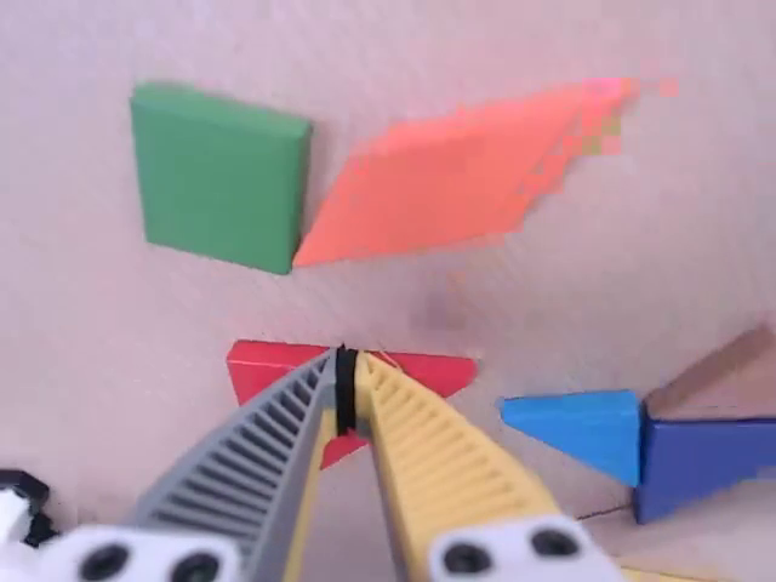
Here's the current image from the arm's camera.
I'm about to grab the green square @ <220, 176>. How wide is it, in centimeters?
~3.5 cm
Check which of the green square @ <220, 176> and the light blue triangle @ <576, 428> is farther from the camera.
The light blue triangle
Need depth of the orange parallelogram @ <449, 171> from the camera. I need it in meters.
~0.110 m
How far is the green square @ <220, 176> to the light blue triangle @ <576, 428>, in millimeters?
~106 mm
